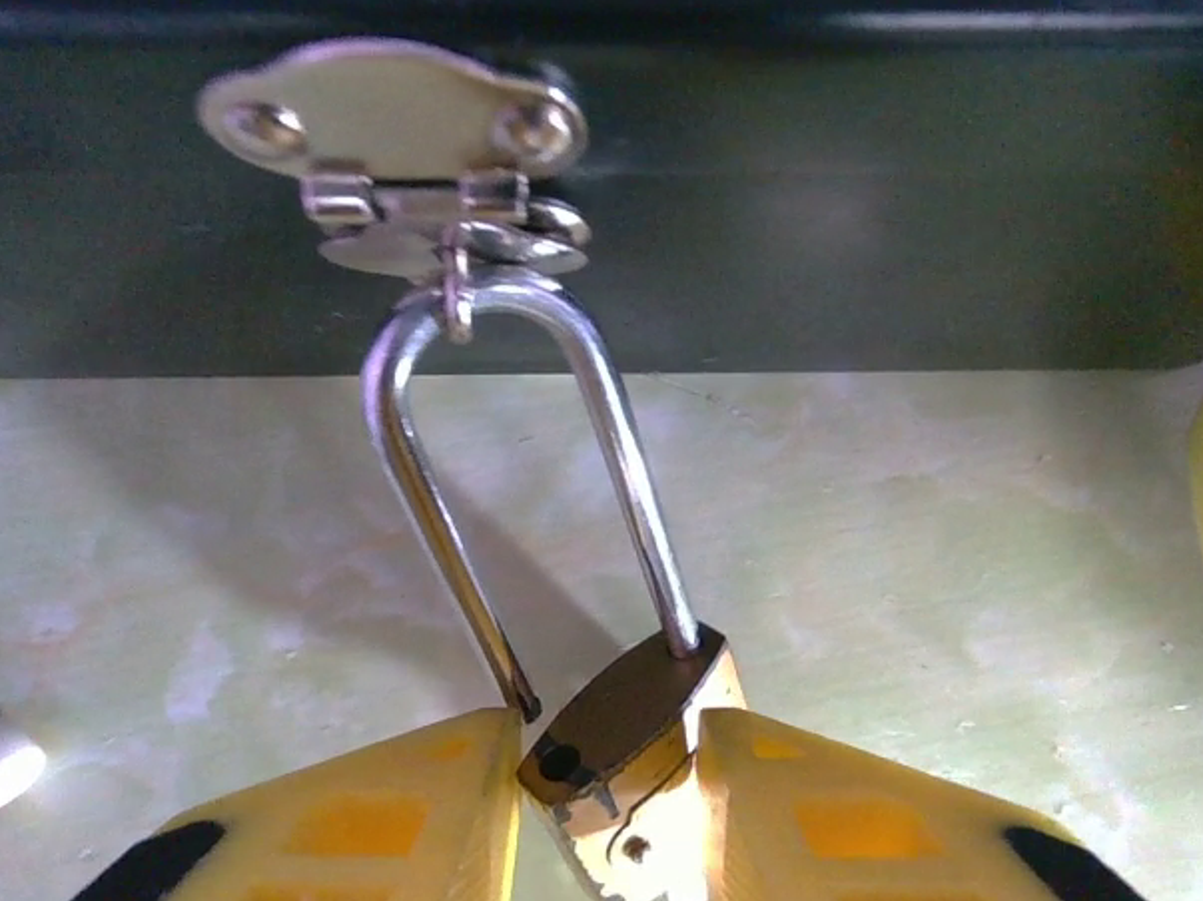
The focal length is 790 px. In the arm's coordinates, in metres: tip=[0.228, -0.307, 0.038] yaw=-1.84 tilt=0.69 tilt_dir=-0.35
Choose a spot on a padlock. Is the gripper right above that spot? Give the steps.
Padlock: at (627, 724)
Going straight down, the gripper lands at: (604, 692)
Offset right in the picture: about 0.002 m
Offset up in the picture: about -0.004 m
Picture right, in the arm's axes = (cos(yaw), sin(yaw)) = (cos(-1.84), sin(-1.84)) = (-0.266, -0.964)
Picture up, in the arm's axes = (-sin(yaw), cos(yaw)) = (0.964, -0.266)
Move = offset right * picture right + offset up * picture up = 0.002 * (-0.266, -0.964) + (-0.004) * (0.964, -0.266) = (-0.004, -0.001) m
Goal = tip + move = (0.228, -0.307) + (-0.004, -0.001) = (0.224, -0.308) m
Distance to move = sqrt((-0.004)^2 + (-0.001)^2) = 0.004 m
Lined up (within 0.02 m)? 0.004 < 0.02, so yes
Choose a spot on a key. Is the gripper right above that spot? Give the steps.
Key: at (635, 870)
Going straight down, the gripper lands at: (604, 692)
Offset right in the picture: about 0.004 m
Offset up in the picture: about -0.021 m
Picture right, in the arm's axes = (cos(yaw), sin(yaw)) = (cos(-1.84), sin(-1.84)) = (-0.266, -0.964)
Picture up, in the arm's axes = (-sin(yaw), cos(yaw)) = (0.964, -0.266)
Move = offset right * picture right + offset up * picture up = 0.004 * (-0.266, -0.964) + (-0.021) * (0.964, -0.266) = (-0.021, 0.002) m
Goal = tip + move = (0.228, -0.307) + (-0.021, 0.002) = (0.207, -0.305) m
Distance to move = sqrt((-0.021)^2 + 0.002^2) = 0.021 m
Lined up (within 0.02 m)? 0.021 >= 0.02, so no
